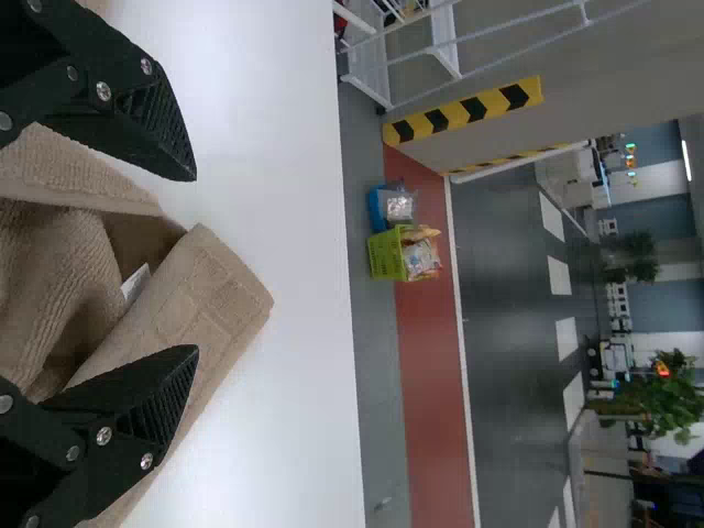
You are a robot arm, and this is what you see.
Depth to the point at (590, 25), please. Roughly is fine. About 176 cm
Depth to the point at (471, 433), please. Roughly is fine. About 286 cm
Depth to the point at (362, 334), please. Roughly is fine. About 192 cm
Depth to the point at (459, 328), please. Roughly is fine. About 290 cm
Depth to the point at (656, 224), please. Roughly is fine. About 1190 cm
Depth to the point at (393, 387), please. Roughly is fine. About 208 cm
